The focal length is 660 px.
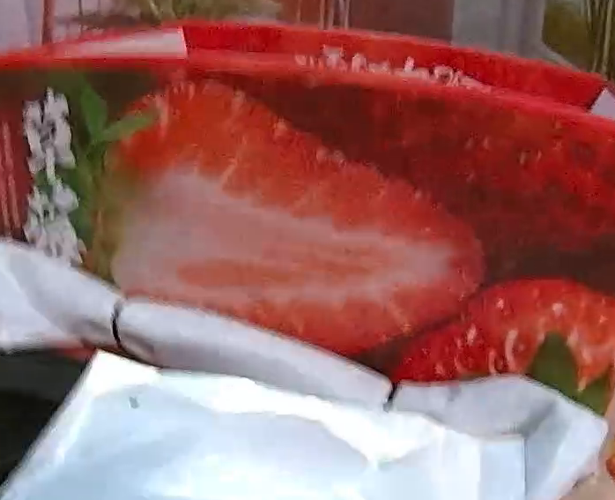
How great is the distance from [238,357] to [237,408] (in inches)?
1.72

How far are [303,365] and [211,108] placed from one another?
0.10 m

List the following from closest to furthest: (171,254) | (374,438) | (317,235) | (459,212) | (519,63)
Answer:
(374,438)
(459,212)
(317,235)
(171,254)
(519,63)

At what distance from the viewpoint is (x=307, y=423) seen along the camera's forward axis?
0.20m

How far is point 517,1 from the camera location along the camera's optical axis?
0.62m

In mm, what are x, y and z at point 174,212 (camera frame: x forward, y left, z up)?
(263, 53, 16)

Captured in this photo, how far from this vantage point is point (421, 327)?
244mm

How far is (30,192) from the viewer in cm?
28.7

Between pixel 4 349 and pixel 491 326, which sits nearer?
pixel 491 326

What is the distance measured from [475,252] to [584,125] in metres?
0.06

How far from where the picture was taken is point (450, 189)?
0.22 metres

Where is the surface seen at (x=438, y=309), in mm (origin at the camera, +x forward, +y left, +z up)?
(239, -48, -21)

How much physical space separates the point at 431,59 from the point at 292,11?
32.8 centimetres

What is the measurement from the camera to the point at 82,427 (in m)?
0.20

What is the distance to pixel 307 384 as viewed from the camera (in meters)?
0.24

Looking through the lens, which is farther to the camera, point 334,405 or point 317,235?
point 317,235

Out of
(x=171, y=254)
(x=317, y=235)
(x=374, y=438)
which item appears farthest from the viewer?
(x=171, y=254)

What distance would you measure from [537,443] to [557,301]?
52mm

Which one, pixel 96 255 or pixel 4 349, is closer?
pixel 4 349

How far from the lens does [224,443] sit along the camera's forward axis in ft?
0.64

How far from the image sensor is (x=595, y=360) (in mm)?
224

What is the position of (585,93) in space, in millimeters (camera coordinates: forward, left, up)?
(394, -179, 108)

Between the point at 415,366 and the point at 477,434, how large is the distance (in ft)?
0.14
